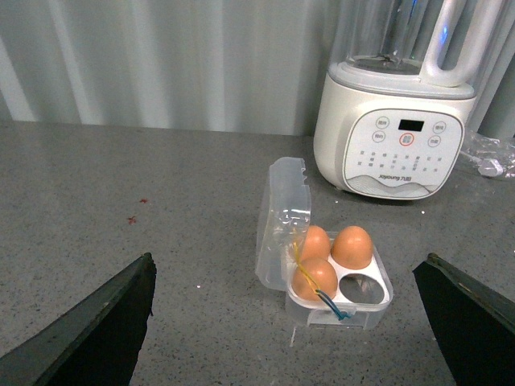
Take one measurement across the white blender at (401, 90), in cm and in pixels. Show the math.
Real size ≈ 19.7 cm
Endpoints: (327, 75), (472, 106)
Size in pixels = √((472 − 327)² + (106 − 75)²) = 148 px
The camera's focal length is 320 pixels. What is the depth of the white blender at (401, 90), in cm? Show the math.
Distance from the camera = focal length × real size / size in pixels = 320 × 19.7 / 148 = 42.6 cm
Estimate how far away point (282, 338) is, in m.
0.289
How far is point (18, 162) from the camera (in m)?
0.554
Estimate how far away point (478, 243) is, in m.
0.429
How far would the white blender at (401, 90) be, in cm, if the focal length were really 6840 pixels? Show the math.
Distance from the camera = focal length × real size / size in pixels = 6840 × 19.7 / 148 = 910.5 cm
